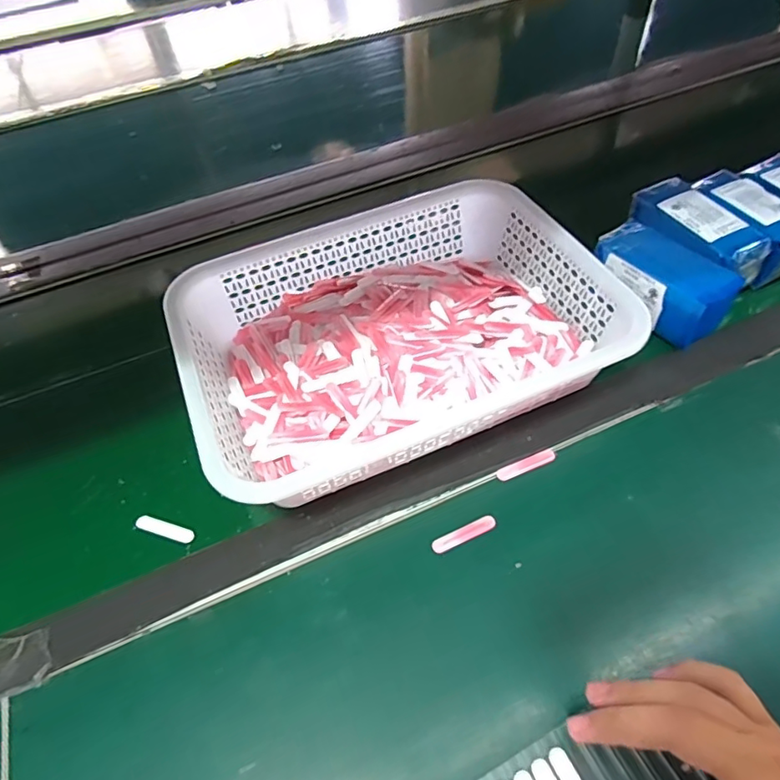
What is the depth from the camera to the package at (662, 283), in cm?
51.9
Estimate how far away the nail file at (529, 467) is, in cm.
43.5
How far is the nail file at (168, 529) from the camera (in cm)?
42.6
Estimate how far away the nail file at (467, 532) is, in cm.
40.3
